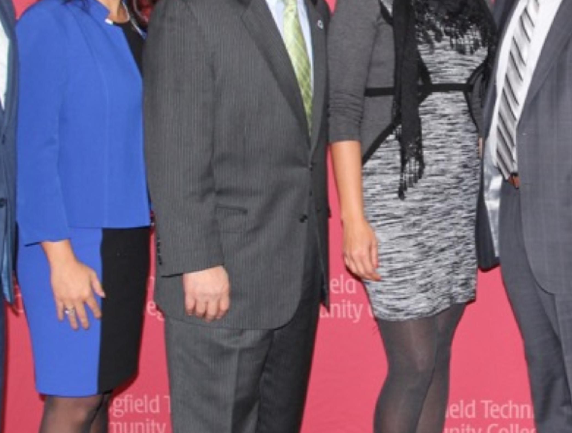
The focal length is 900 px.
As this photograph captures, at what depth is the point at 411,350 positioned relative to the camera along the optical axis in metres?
2.51

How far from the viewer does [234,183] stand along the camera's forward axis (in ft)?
7.29

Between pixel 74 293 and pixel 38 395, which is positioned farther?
pixel 38 395

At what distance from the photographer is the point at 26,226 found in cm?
231

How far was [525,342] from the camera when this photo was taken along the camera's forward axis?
8.56 feet

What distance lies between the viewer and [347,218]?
8.01ft

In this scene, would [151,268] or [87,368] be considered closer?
[87,368]

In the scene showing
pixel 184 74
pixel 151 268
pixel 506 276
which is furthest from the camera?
pixel 151 268

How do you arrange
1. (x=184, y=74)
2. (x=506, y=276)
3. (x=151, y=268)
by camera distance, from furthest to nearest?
(x=151, y=268) > (x=506, y=276) > (x=184, y=74)

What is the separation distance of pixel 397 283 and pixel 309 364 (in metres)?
0.34

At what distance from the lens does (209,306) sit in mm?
2218

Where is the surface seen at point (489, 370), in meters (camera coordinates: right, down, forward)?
(0.72, 0.54, 3.21)

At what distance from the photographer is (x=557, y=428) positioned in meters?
2.70

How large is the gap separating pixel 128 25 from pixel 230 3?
363 mm

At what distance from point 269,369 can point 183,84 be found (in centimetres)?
83

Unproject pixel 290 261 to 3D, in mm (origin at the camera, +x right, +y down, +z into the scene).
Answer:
(14, 111, 2303)

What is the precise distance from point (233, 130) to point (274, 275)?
1.23ft

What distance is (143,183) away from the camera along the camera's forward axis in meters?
2.37

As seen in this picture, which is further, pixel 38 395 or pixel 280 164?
pixel 38 395

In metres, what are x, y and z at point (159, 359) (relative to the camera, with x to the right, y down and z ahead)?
(-0.44, 0.50, 3.34)

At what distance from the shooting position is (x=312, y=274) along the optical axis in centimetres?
242

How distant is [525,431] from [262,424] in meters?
1.13

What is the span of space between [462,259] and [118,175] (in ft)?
3.16
